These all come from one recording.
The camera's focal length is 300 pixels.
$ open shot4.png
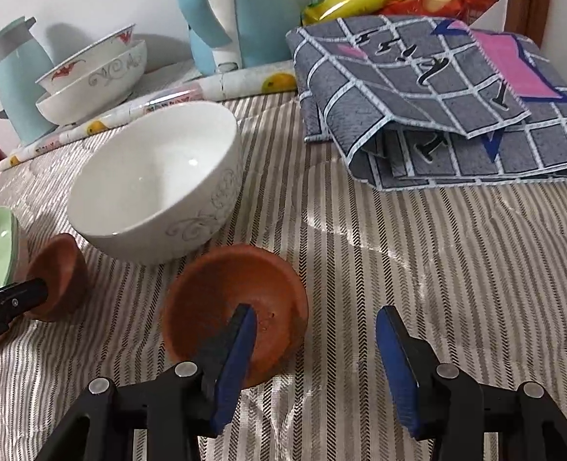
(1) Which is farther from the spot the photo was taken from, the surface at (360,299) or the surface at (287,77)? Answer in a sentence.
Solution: Of the two, the surface at (360,299) and the surface at (287,77), the farther is the surface at (287,77).
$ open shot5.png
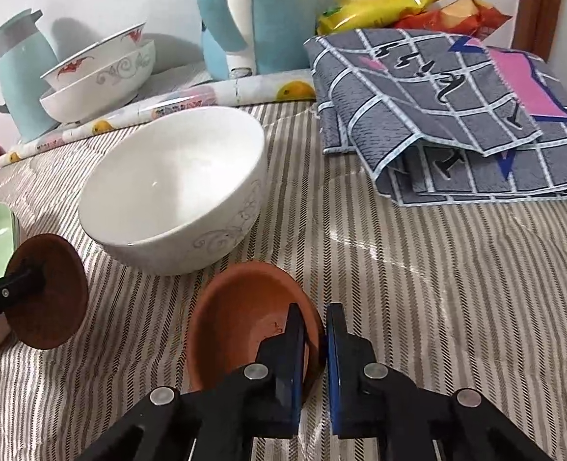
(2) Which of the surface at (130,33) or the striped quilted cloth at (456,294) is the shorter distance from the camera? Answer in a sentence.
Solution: Measured from the camera, the closer of the surface at (130,33) and the striped quilted cloth at (456,294) is the striped quilted cloth at (456,294).
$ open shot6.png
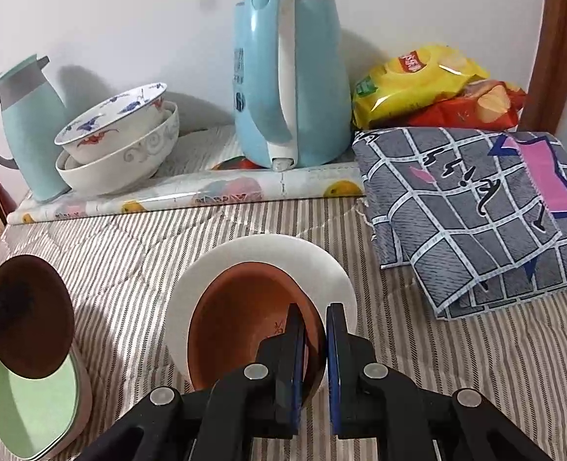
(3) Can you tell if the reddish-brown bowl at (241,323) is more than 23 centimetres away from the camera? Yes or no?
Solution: no
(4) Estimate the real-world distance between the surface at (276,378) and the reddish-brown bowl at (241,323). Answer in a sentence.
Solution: The distance separating the surface at (276,378) and the reddish-brown bowl at (241,323) is roughly 6 centimetres.
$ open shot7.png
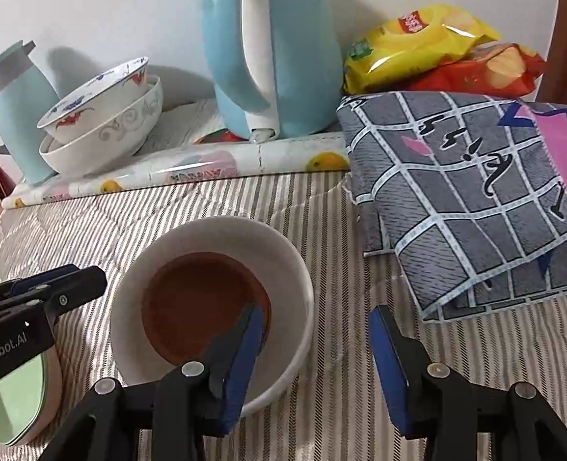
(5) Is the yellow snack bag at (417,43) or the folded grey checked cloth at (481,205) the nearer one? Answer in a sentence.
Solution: Between the yellow snack bag at (417,43) and the folded grey checked cloth at (481,205), the lens is nearest to the folded grey checked cloth.
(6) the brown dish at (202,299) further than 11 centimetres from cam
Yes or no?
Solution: yes
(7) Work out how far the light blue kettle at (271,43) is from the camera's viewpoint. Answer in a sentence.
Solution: The camera's distance to the light blue kettle at (271,43) comes out to 22 centimetres.
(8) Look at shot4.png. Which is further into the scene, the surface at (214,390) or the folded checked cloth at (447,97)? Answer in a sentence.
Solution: Seen from the camera, of the surface at (214,390) and the folded checked cloth at (447,97) the further one is the folded checked cloth at (447,97).
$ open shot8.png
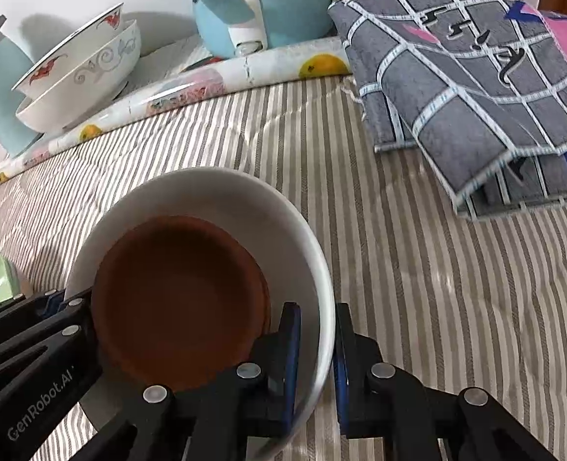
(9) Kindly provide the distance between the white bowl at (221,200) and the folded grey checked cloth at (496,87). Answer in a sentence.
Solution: Measured in 3D, the distance from the white bowl at (221,200) to the folded grey checked cloth at (496,87) is 18 centimetres.
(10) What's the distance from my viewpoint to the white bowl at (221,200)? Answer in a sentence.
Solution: The camera's distance to the white bowl at (221,200) comes out to 13 centimetres.
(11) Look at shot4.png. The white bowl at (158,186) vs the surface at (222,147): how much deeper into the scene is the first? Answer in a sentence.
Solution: The white bowl at (158,186) is more remote from the camera than the surface at (222,147) by 3 centimetres.
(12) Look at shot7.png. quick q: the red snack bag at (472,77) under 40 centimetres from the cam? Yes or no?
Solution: yes
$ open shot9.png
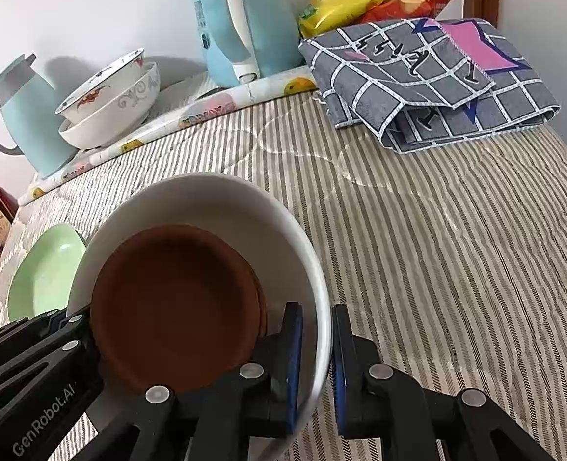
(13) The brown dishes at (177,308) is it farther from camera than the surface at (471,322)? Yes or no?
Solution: no
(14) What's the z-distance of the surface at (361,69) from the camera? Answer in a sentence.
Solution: The z-distance from the camera to the surface at (361,69) is 25 centimetres.
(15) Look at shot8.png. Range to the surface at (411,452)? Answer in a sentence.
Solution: As far as I can tell, the surface at (411,452) is 5 centimetres from the camera.
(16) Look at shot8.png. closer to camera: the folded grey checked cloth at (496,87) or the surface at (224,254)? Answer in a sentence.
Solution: Of the surface at (224,254) and the folded grey checked cloth at (496,87), the one nearer the lens is the surface at (224,254).
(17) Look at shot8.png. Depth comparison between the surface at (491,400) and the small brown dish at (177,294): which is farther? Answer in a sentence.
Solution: Of the surface at (491,400) and the small brown dish at (177,294), the more remote from the camera is the small brown dish at (177,294).
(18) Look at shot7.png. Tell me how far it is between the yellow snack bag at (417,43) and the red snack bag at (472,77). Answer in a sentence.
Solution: The Euclidean distance from the yellow snack bag at (417,43) to the red snack bag at (472,77) measures 7 centimetres.
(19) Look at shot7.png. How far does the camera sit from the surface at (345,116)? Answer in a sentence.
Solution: Along the camera's viewing axis, the surface at (345,116) is 22 centimetres out.
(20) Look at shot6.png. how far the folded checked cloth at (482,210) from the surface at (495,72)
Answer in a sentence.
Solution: The surface at (495,72) lies at a distance from the folded checked cloth at (482,210) of about 32 centimetres.
